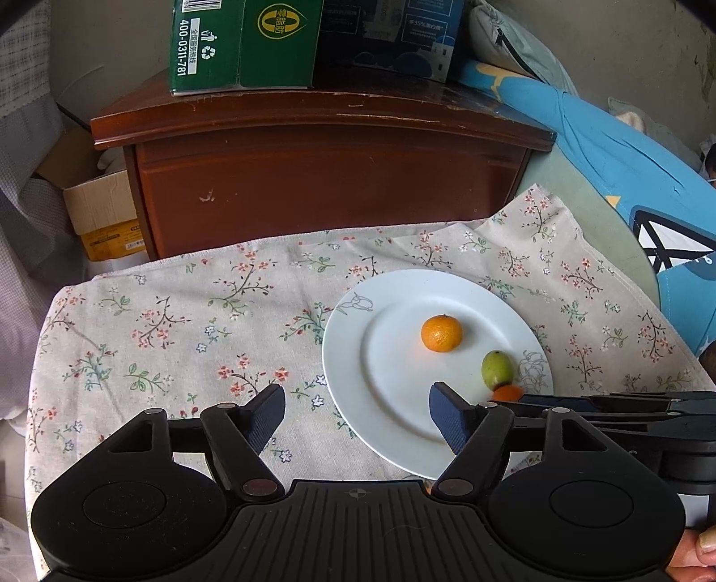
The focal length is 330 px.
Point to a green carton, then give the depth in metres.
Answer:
[241,45], 0.175 metres

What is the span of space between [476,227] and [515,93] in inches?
8.40

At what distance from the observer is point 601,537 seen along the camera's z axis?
3.7 centimetres

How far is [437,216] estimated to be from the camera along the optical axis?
0.392 metres

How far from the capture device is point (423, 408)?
23.8 cm

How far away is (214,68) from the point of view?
0.599 feet

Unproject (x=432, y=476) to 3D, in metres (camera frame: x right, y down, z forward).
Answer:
(0.048, 0.108, 0.194)

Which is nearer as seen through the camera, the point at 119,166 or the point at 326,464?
the point at 326,464

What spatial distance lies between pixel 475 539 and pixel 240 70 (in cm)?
28.2

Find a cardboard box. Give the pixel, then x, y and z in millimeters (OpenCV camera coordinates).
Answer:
(103, 215), at (-337, -123, 331)

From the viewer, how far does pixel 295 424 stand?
22.0cm

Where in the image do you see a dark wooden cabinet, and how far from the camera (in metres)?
[331,188], 0.314 metres

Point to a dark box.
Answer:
[389,32]

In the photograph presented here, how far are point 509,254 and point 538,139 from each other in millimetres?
154

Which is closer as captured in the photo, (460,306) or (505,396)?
(505,396)

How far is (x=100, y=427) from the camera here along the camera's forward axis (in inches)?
7.12

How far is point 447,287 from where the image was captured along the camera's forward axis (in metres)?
0.321

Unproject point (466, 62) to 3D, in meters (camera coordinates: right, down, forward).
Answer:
(0.184, -0.427, 0.441)

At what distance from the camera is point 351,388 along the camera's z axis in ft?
0.764

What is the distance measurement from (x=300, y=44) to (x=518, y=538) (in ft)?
0.939

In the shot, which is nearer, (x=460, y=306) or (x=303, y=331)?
(x=303, y=331)

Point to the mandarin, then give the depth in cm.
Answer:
(441, 334), 26.3 cm
